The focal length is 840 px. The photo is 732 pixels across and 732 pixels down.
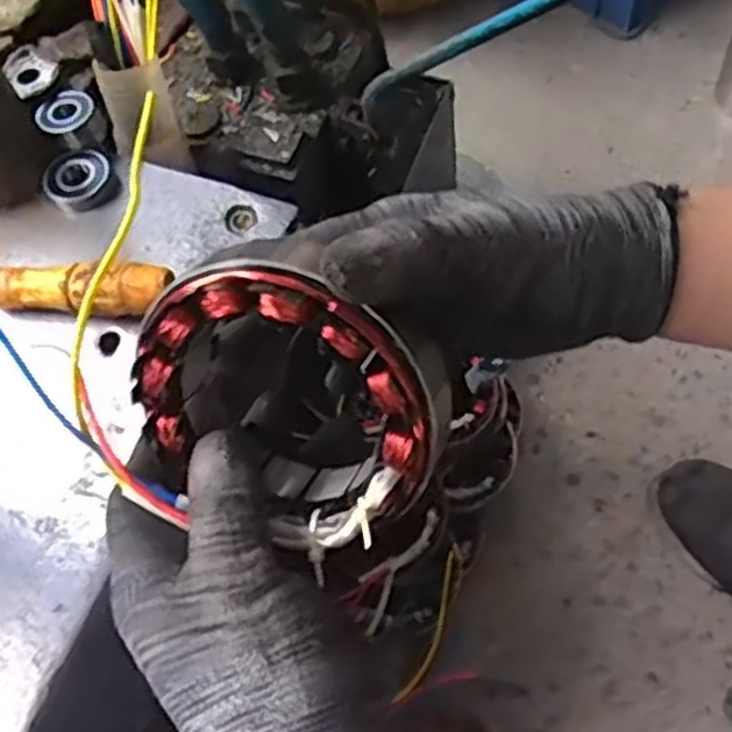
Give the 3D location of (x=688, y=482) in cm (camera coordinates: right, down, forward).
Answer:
(32.6, 11.6, 82.8)

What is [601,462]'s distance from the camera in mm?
908

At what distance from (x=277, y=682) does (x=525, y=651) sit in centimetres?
60.1

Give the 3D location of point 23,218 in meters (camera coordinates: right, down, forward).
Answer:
(-0.208, -0.093, 0.538)

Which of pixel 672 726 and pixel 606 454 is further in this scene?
pixel 606 454

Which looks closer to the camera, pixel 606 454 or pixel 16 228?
pixel 16 228

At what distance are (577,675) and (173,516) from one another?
596 mm

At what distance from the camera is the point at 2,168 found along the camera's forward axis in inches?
19.99

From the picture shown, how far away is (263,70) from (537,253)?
446 mm

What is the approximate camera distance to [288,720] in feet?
0.90

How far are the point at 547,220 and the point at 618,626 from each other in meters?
0.64

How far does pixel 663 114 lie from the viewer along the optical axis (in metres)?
1.08

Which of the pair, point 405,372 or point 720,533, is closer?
point 405,372

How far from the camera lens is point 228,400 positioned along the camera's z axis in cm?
35.3

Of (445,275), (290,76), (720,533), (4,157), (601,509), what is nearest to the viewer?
(445,275)

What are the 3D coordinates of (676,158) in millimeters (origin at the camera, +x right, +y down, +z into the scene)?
(388, -258, 986)

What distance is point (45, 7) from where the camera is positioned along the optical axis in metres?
0.70

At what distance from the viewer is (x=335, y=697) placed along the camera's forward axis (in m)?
0.28

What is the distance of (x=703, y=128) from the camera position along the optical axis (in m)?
1.07

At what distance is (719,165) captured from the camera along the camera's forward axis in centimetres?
100.8

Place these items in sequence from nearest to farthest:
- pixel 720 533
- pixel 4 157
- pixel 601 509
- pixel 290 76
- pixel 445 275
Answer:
1. pixel 445 275
2. pixel 4 157
3. pixel 290 76
4. pixel 720 533
5. pixel 601 509

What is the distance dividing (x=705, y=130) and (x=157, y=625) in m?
1.02

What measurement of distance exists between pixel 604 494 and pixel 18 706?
61.6 centimetres
